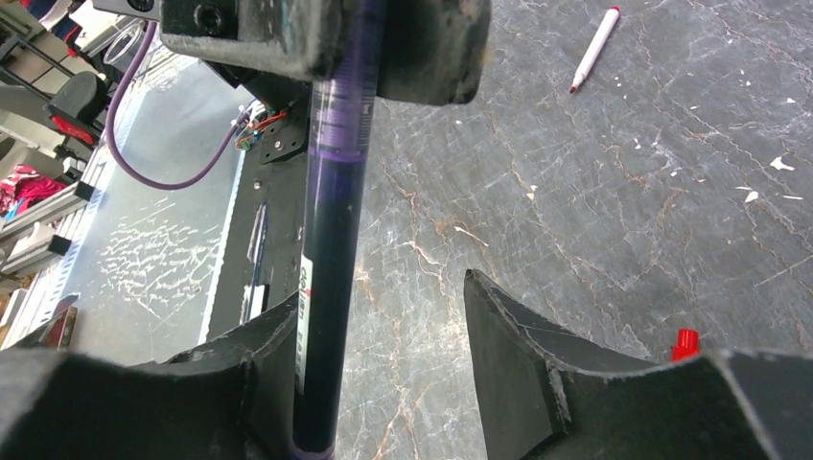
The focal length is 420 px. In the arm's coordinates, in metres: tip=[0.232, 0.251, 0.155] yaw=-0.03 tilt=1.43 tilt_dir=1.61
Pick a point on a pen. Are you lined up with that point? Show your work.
Pen: pixel (611, 18)
Where the gripper would land if lowered straight down: (504, 361)
Offset right in the picture ≈ 0.124 m
Offset up in the picture ≈ 0.259 m
Picture right, in the arm's axes = (cos(yaw), sin(yaw)) = (cos(-0.03), sin(-0.03)) = (1.000, -0.030)
Picture up, in the arm's axes = (-sin(yaw), cos(yaw)) = (0.030, 1.000)
Move = offset right × picture right + offset up × picture up = 0.124 × (1.000, -0.030) + 0.259 × (0.030, 1.000) = (0.132, 0.255) m
Target = tip + move = (0.232, 0.251) + (0.132, 0.255) = (0.364, 0.506) m
Length of the move = √(0.132² + 0.255²) = 0.287 m
Lined up (within 0.02 m)? 0.287 ≥ 0.02, so no
